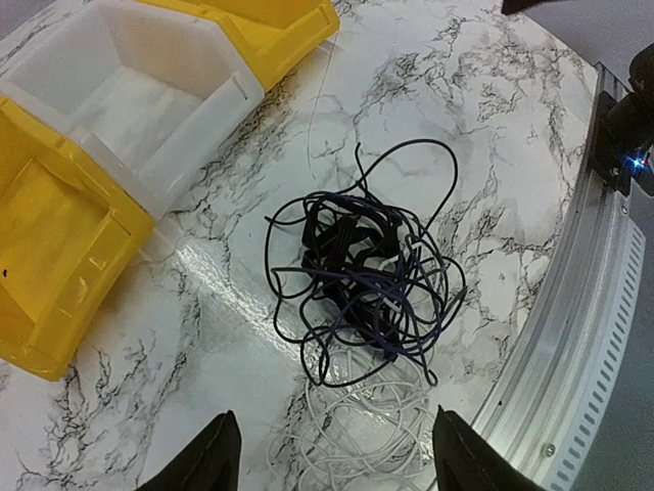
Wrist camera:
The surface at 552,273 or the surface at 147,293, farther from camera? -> the surface at 552,273
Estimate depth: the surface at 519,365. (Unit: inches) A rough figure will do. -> 9 inches
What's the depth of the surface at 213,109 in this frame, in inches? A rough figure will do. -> 8 inches
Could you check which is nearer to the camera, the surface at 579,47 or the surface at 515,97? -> the surface at 515,97
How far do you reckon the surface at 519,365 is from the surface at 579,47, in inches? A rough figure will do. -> 23 inches
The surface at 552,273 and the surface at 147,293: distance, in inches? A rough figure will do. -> 12 inches
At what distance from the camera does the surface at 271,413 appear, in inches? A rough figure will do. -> 7 inches
